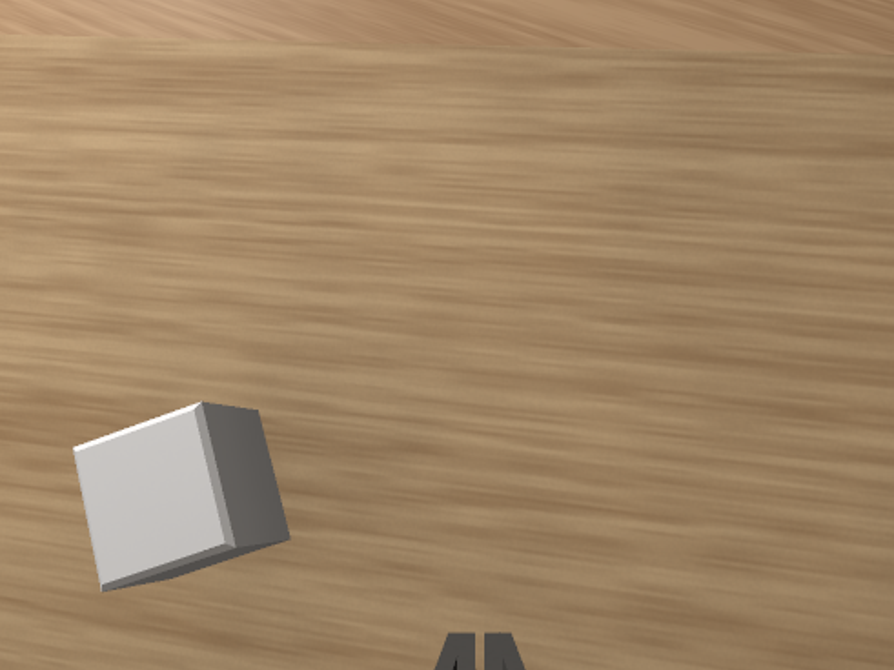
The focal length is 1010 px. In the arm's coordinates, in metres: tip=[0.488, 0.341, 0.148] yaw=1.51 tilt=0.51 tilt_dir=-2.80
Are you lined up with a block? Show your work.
Block: pixel (179, 494)
Spot straight below the gripper: (586, 570)
Gap right in the image ≈ -0.076 m
Gap up in the image ≈ 0.016 m
Image right, in the arm's axes = (cos(yaw), sin(yaw)) = (cos(1.51), sin(1.51)) = (0.061, 0.998)
Image up, in the arm's axes = (-sin(yaw), cos(yaw)) = (-0.998, 0.061)
Move = gap right × image right + gap up × image up = -0.076 × (0.061, 0.998) + 0.016 × (-0.998, 0.061) = (-0.021, -0.075) m
Target = tip + move = (0.488, 0.341) + (-0.021, -0.075) = (0.467, 0.266) m
Length of the move = √((-0.021)² + (-0.075)²) = 0.078 m
Lined up (within 0.02 m)? 0.078 ≥ 0.02, so no
